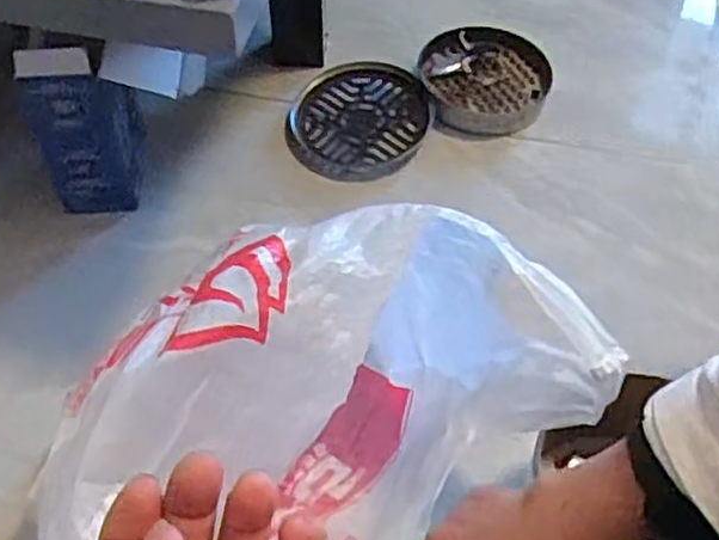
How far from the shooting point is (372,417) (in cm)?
64.5

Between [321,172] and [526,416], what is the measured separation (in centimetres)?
35.2

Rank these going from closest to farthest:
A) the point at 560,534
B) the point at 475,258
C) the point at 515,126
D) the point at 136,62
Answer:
1. the point at 560,534
2. the point at 475,258
3. the point at 136,62
4. the point at 515,126

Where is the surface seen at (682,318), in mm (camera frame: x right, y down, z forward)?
(273, 38, 706)

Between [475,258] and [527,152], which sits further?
[527,152]

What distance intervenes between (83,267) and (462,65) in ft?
1.408

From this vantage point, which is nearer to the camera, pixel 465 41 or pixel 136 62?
pixel 136 62

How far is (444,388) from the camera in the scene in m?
0.604

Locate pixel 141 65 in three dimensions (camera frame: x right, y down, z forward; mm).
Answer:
(-170, -160, 616)

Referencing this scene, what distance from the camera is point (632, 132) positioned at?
82.8 cm

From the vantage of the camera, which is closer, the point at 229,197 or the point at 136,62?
the point at 136,62

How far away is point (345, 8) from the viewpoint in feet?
3.000

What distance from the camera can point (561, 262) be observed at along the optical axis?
0.719 m

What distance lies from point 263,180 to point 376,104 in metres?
0.153

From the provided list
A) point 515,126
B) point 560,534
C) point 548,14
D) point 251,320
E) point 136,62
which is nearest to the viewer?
point 560,534

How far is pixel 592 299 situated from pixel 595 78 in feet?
0.941

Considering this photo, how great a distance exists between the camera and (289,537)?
0.284m

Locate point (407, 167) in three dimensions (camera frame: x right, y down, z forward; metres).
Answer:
(0.047, -0.100, 0.786)

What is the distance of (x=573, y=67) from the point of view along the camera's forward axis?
0.869 metres

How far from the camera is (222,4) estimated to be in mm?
456

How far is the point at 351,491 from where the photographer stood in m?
0.623

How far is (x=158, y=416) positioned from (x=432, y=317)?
219mm

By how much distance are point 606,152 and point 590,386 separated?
0.370m
